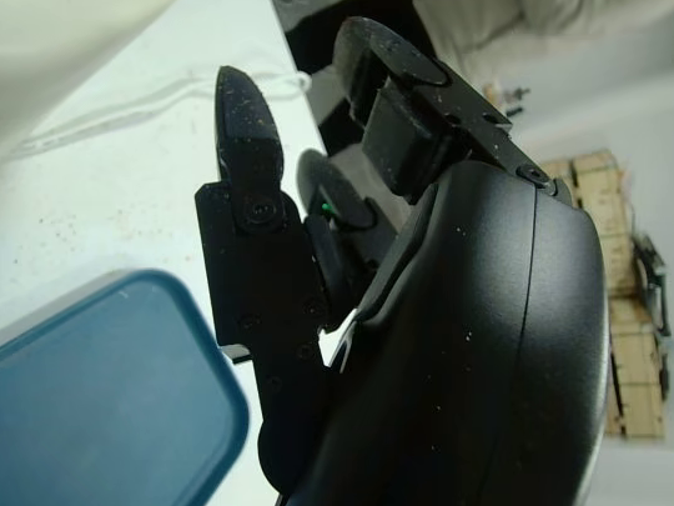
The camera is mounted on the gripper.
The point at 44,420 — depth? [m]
Close to 0.202 m.
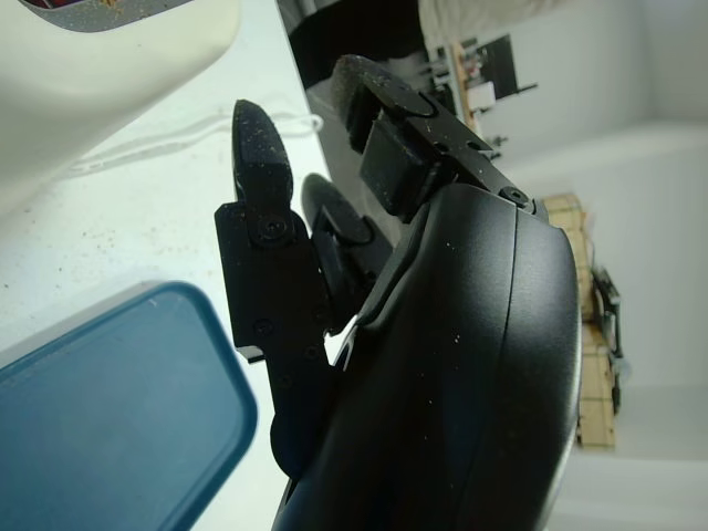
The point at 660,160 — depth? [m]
Close to 2.078 m.
